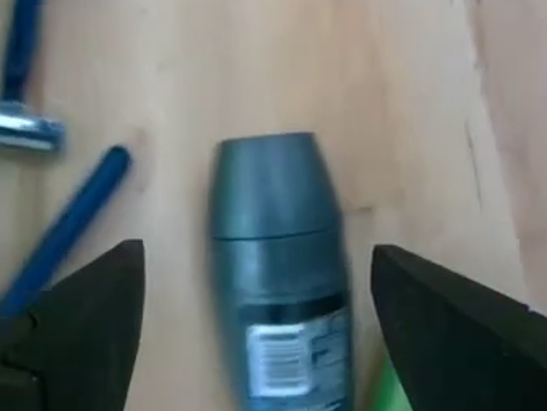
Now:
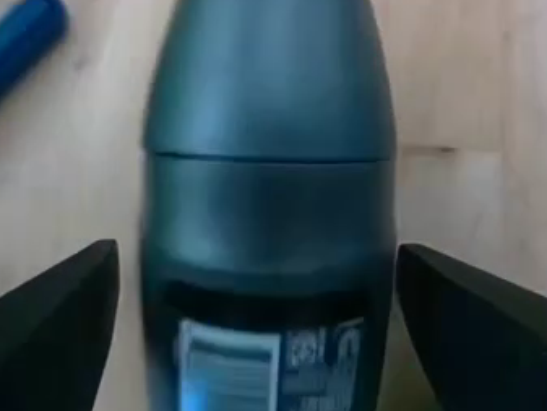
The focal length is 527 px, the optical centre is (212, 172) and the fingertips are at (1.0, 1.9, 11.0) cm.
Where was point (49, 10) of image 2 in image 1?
[124, 158]
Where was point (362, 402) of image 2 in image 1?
[349, 354]
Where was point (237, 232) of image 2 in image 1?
[271, 274]
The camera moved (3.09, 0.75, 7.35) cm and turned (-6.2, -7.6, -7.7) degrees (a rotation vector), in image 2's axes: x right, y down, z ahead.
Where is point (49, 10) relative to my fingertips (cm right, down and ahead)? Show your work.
Same point in image 1: (124, 158)
Lens distortion: small
Without the rotation = (124, 158) rotated by (6.2, 7.6, 7.7) degrees = (201, 94)
Shift in x = 201 - 49 = 152 px
Pixels from centre = 201 - 212 = -11 px
Depth = (focal length · move right - pixels from centre · move ahead) / shift = (527 · 3.09 - (-11) · 7.35) / 152 = (1628.43 - (-80.85)) / 152 = 1709.28 / 152 = 11.2 cm
Right of the camera = (x - centre x) · depth / focal length = (49 - 212) · 11.2 / 527 = -3.5 cm
Down from the camera = (y - centre y) · depth / focal length = (10 - 172) · 11.2 / 527 = -3.4 cm
Offset = (right, down, depth) - fingertips = (-3.5, -3.4, 11.2) - (1.0, 1.9, 11.0) = (-4.5, -5.3, 0.2) cm
Would closing now pinch that exact spot? no
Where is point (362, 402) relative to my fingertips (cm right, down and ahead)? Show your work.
Same point in image 1: (349, 354)
Lens distortion: small
Without the rotation = (349, 354) rotated by (6.2, 7.6, 7.7) degrees = (398, 320)
Shift in y = 320 - 402 = -82 px
Pixels from centre = 320 - 172 = 148 px
Depth = (focal length · move down - pixels from centre · move ahead) / shift = (527 · 0.75 - 148 · 7.35) / (-82) = (395.25 - 1087.8) / (-82) = -692.55 / (-82) = 8.4 cm
Right of the camera = (x - centre x) · depth / focal length = (362 - 212) · 8.4 / 527 = 2.4 cm
Down from the camera = (y - centre y) · depth / focal length = (402 - 172) · 8.4 / 527 = 3.7 cm
Offset = (right, down, depth) - fingertips = (2.4, 3.7, 8.4) - (1.0, 1.9, 11.0) = (1.4, 1.8, -2.6) cm
Would closing now pinch that exact spot? maybe
